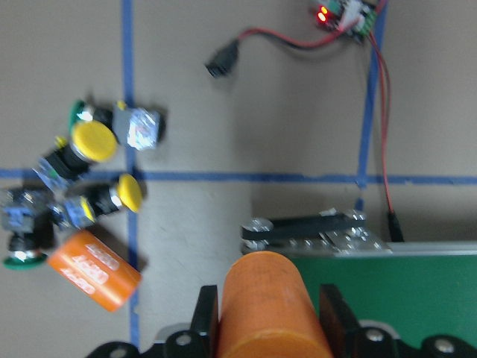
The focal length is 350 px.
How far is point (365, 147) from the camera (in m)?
0.359
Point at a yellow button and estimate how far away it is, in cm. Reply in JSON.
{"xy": [92, 137], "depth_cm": 28.8}
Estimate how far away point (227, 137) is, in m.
0.347
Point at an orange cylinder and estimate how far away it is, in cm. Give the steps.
Position in the image: (93, 268)
Edges: (64, 244), (129, 296)
Apparent size = sqrt((129 - 64)^2 + (296 - 244)^2) = 83 px
Real size ≈ 7.7 cm
Depth = focal length * real size / apparent size = 350 * 7.7 / 83 = 32.5 cm
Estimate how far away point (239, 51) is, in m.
0.330
